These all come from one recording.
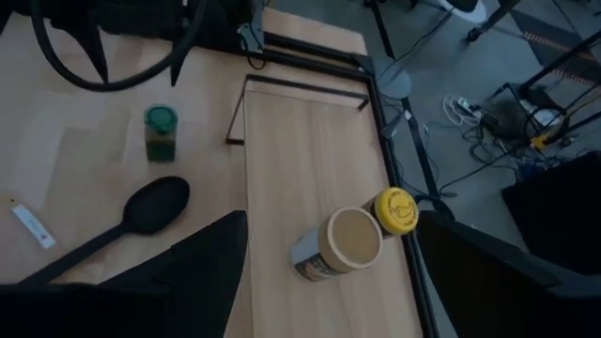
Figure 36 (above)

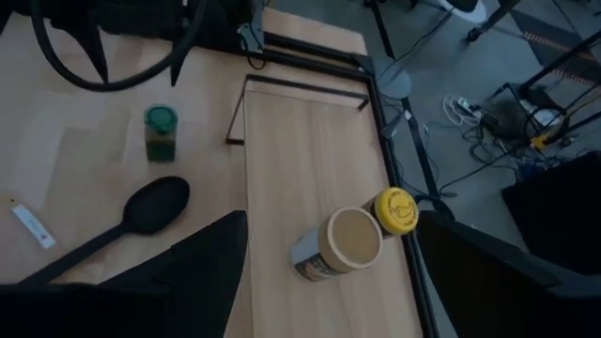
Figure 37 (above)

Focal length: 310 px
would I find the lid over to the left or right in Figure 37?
right
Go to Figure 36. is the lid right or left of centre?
right
